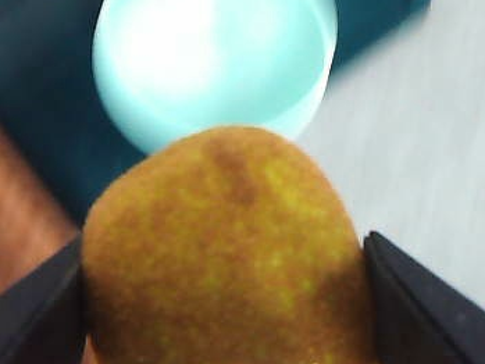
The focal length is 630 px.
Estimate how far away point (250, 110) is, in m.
0.353
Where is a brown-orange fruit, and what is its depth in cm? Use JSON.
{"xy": [228, 302], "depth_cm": 9.6}
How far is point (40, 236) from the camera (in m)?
0.300
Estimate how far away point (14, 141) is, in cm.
36.2
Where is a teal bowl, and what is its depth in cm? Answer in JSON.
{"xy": [216, 31], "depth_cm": 36.5}
